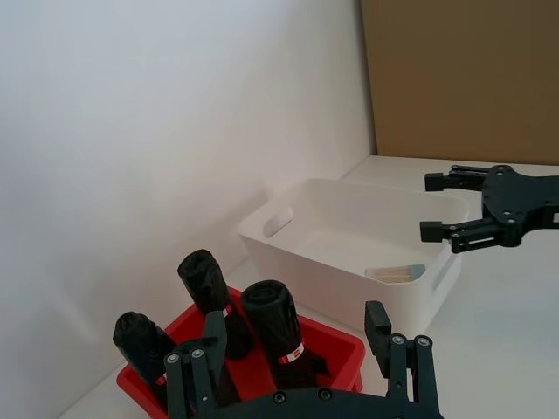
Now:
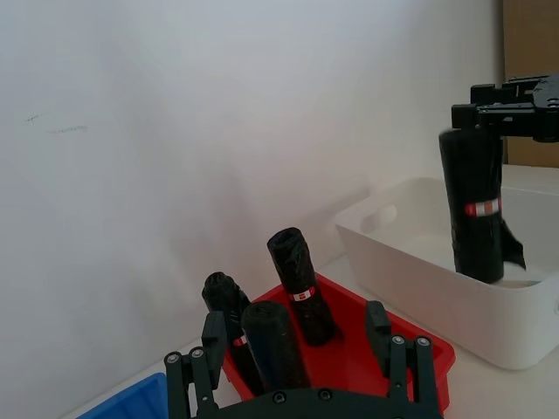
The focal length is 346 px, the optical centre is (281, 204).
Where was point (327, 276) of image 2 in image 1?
[236, 283]
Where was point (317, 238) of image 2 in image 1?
[221, 248]
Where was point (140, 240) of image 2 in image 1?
[17, 287]
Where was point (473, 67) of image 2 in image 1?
[344, 71]
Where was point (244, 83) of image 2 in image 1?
[128, 95]
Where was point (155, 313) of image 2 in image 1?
[47, 366]
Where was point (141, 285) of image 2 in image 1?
[25, 339]
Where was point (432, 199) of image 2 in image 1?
[324, 198]
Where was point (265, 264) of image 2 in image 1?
[170, 284]
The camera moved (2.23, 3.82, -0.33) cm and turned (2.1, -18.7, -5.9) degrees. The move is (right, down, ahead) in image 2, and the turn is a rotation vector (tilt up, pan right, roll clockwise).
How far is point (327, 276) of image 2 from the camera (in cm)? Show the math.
Same point in image 1: (236, 283)
Lens distortion: small
Corrected for the turn = (236, 283) rotated by (-2.1, 18.7, 5.9) degrees = (341, 298)
Parallax in y = 298 - 276 = 22 px
Pixels from centre = 298 - 204 = 94 px
Depth = (focal length * move down - pixels from centre * move ahead) / parallax = (346 * 3.82 - 94 * (-0.33)) / 22 = (1321.72 - (-31.02)) / 22 = 1352.74 / 22 = 61.5 cm
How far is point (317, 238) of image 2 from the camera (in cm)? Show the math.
Same point in image 1: (221, 248)
Lens distortion: small
Corrected for the turn = (221, 248) rotated by (-2.1, 18.7, 5.9) degrees = (330, 260)
Parallax in y = 260 - 238 = 22 px
Pixels from centre = 260 - 204 = 56 px
Depth = (focal length * move down - pixels from centre * move ahead) / parallax = (346 * 3.82 - 56 * (-0.33)) / 22 = (1321.72 - (-18.48)) / 22 = 1340.2 / 22 = 60.9 cm
